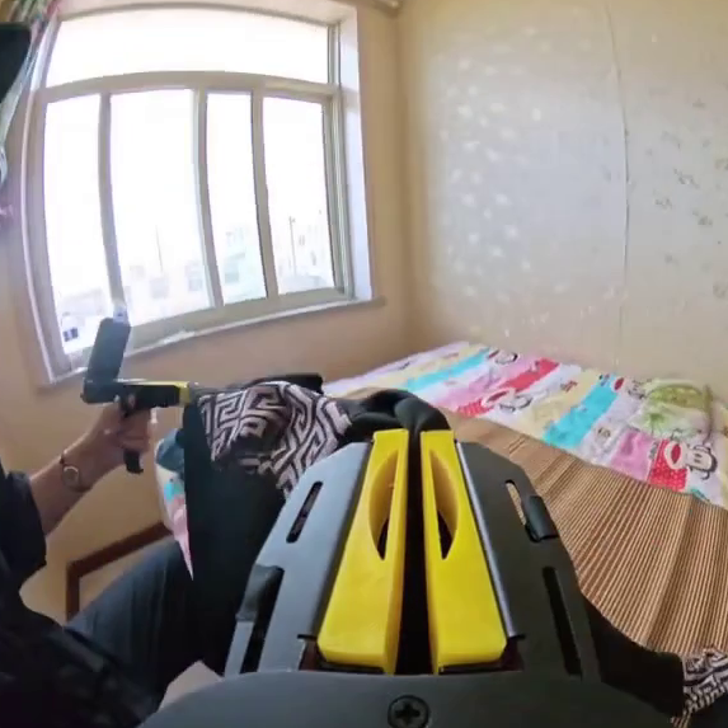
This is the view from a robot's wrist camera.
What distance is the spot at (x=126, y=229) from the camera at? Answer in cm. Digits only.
146.0
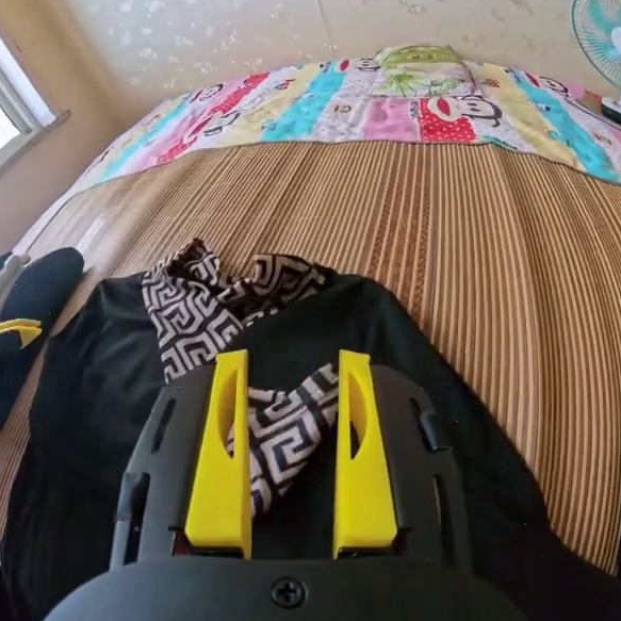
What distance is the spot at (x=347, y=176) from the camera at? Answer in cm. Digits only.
42.3
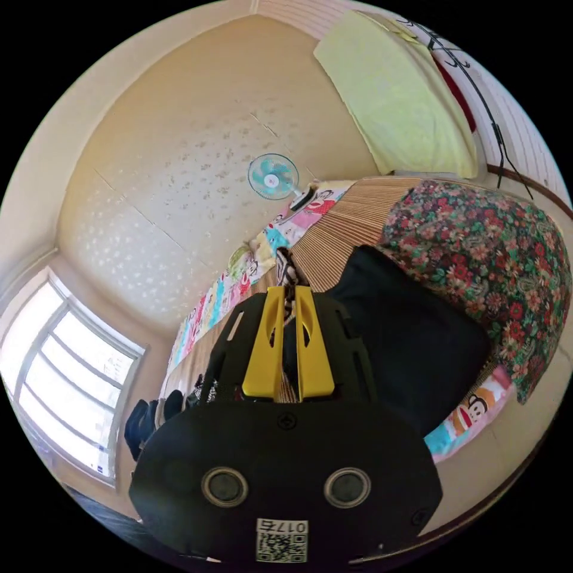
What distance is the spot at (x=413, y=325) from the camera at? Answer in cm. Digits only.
21.6
